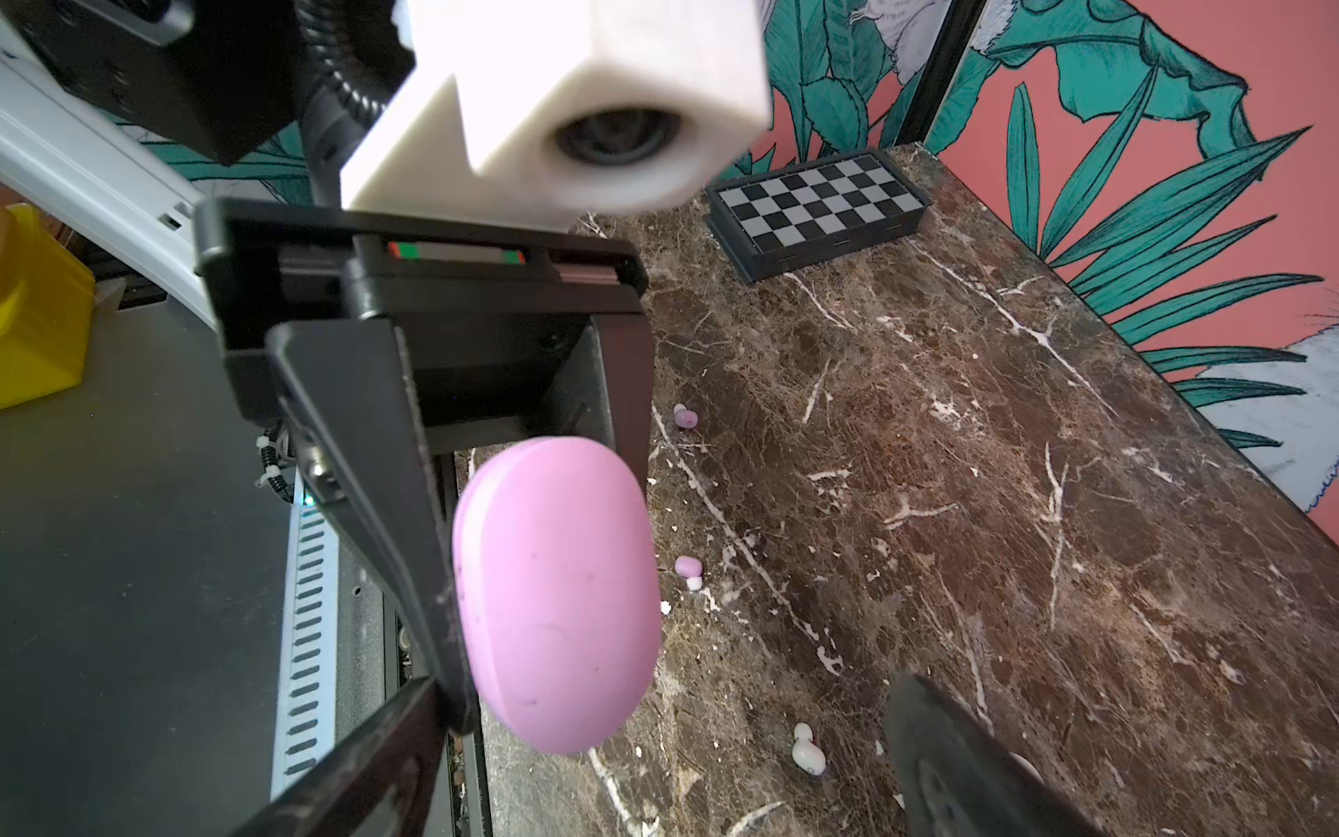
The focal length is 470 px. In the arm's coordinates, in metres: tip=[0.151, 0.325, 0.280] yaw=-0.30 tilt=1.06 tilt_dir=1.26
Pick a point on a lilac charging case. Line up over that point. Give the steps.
Lilac charging case: pixel (551, 538)
Spot straight below the gripper: (651, 752)
Gap right in the image ≈ -0.021 m
Gap up in the image ≈ 0.025 m
Image right, in the arm's axes = (cos(yaw), sin(yaw)) = (cos(-0.30), sin(-0.30)) = (0.955, -0.296)
Image up, in the arm's axes = (-sin(yaw), cos(yaw)) = (0.296, 0.955)
Move = gap right × image right + gap up × image up = -0.021 × (0.955, -0.296) + 0.025 × (0.296, 0.955) = (-0.013, 0.030) m
Goal = tip + move = (0.151, 0.325) + (-0.013, 0.030) = (0.138, 0.355) m
Length of the move = √((-0.013)² + 0.030²) = 0.033 m
Lined up before the move (within 0.02 m)? 0.033 ≥ 0.02, so no
